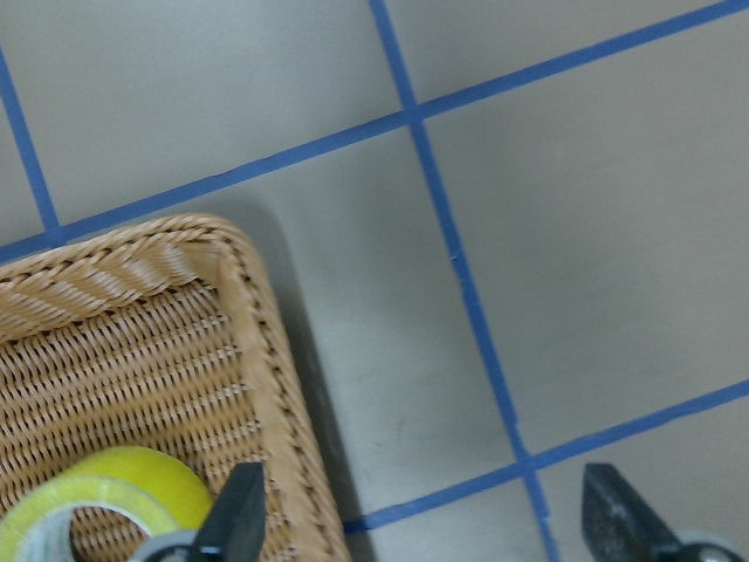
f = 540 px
**Give the lateral move that would center the gripper on the yellow tape roll. I need it in cm.**
Left 14.6 cm

**What distance along the pointing axis separates the jaws from the yellow tape roll? I need it in cm.**
13.1 cm

**Give the vertical distance between the gripper's pointing direction and the yellow tape roll in the hand-mounted camera view. I need it in cm.**
Down 6.8 cm

